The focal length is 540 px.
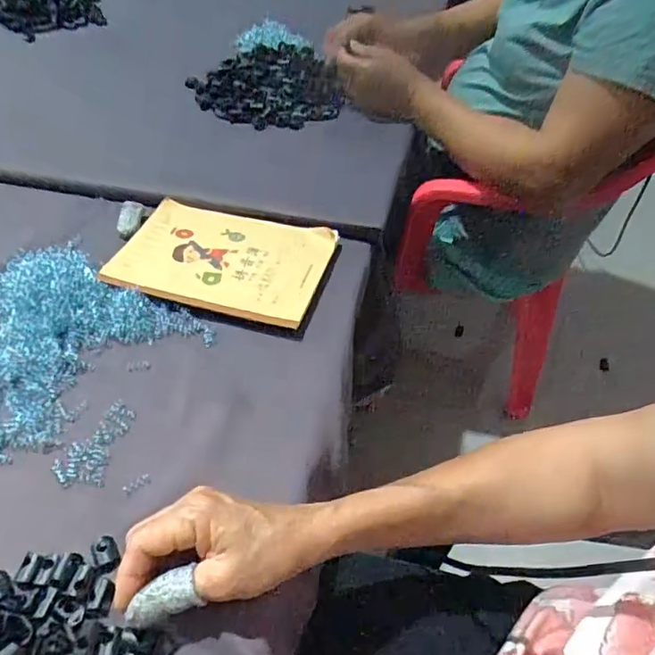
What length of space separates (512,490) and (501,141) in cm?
51.9

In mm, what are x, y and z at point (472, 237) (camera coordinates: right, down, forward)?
(211, -131, 793)

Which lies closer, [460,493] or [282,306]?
[460,493]

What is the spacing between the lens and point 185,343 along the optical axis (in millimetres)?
503

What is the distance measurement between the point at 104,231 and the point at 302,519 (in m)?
0.47

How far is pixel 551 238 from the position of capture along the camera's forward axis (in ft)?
2.36

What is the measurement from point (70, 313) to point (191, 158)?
830mm

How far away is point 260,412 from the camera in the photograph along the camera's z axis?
47.9 cm

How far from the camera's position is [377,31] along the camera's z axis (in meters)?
0.85

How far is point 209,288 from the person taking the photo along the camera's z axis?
0.54 m

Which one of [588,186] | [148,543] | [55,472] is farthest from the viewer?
[588,186]

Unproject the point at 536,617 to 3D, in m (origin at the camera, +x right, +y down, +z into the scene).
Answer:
(0.149, 0.206, 0.388)

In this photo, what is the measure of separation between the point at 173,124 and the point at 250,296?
75.4 cm

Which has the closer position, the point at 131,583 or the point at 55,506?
the point at 131,583

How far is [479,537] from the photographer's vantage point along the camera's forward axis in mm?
383

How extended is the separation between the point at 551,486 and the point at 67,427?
1.214 feet

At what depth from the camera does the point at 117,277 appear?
535 mm

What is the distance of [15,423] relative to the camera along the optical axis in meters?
0.44

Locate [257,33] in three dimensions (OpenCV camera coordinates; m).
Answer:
(-0.119, -0.500, 0.926)

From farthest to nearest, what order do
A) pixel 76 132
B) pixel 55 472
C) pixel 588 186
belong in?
pixel 76 132, pixel 588 186, pixel 55 472

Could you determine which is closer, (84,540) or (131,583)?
(131,583)

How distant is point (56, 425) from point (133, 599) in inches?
7.17

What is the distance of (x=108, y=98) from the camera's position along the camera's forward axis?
1.12 metres
